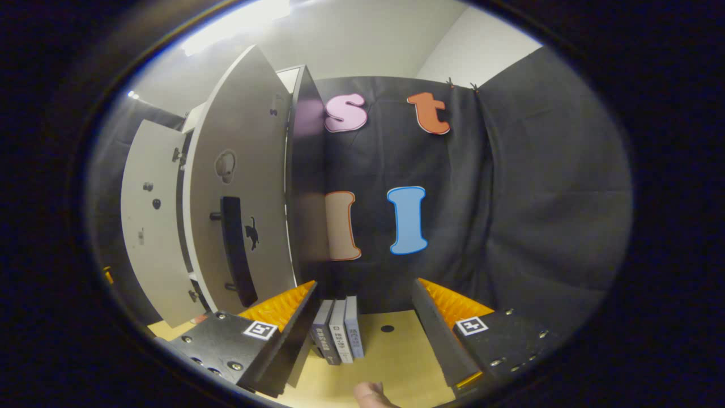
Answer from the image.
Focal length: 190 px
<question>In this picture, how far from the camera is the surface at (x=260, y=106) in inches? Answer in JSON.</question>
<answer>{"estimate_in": 10.1}</answer>
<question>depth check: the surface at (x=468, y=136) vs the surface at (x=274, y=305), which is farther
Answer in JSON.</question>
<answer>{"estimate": "surface at (x=468, y=136)"}</answer>
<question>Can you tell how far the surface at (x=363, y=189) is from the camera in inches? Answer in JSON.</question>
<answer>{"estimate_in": 29.0}</answer>
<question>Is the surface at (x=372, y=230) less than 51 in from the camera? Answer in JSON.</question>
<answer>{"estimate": true}</answer>
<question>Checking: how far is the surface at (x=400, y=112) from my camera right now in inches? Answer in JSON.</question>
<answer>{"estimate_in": 28.3}</answer>
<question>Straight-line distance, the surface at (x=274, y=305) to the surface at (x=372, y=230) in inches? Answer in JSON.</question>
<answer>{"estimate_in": 26.0}</answer>
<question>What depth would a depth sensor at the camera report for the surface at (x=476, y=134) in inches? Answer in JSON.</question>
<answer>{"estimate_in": 27.3}</answer>
